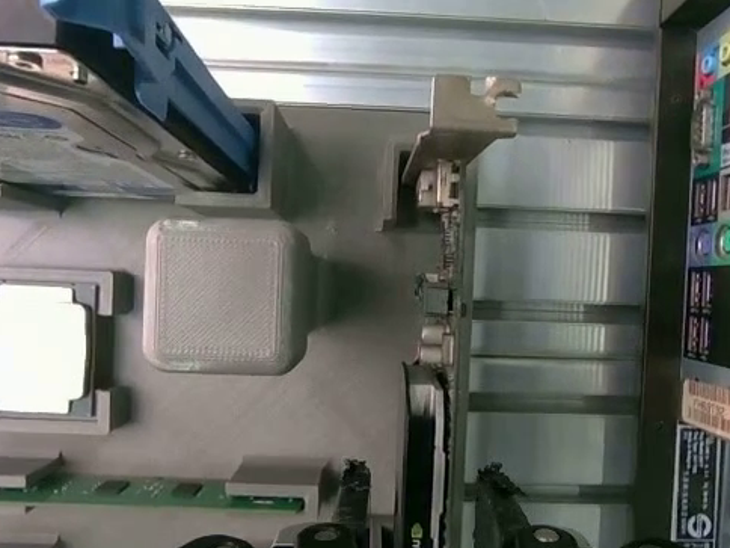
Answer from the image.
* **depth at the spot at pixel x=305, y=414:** 24.9 centimetres
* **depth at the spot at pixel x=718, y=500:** 23.1 centimetres
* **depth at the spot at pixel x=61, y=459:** 24.8 centimetres
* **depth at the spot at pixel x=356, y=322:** 24.9 centimetres
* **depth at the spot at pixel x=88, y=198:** 25.1 centimetres
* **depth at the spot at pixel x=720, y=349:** 20.8 centimetres
